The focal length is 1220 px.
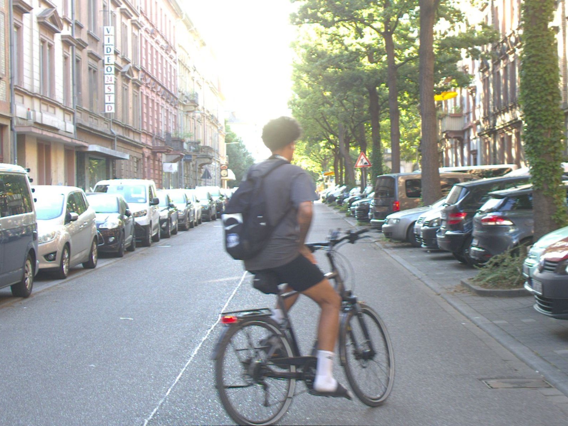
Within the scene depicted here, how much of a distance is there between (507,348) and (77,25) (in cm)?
4066

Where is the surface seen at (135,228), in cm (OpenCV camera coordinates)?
(-345, 35, 2819)

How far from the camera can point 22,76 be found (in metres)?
39.9

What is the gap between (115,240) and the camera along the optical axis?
27.4 meters

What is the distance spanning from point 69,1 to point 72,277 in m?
29.2

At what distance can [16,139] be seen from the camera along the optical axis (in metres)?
39.4

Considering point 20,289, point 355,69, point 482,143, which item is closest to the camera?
point 20,289

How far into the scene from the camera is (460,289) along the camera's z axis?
57.2 feet

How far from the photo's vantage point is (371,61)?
50647 mm

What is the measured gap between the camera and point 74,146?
4861cm

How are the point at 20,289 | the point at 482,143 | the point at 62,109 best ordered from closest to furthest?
the point at 20,289
the point at 62,109
the point at 482,143

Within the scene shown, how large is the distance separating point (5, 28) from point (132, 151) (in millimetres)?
20103

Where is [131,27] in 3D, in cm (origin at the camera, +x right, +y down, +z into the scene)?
(-813, -982, 6491)

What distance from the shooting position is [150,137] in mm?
71536

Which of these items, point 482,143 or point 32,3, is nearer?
point 32,3

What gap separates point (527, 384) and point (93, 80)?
45195 millimetres

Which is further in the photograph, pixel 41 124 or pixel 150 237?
pixel 41 124

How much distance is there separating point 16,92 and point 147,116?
105 feet

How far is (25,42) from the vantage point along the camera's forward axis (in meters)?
41.1

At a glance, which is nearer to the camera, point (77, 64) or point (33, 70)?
point (33, 70)

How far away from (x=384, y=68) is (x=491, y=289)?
116 ft

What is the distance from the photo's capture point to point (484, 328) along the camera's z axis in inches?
523

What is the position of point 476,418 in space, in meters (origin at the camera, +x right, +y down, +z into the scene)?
(1.28, 1.36, 8.10)
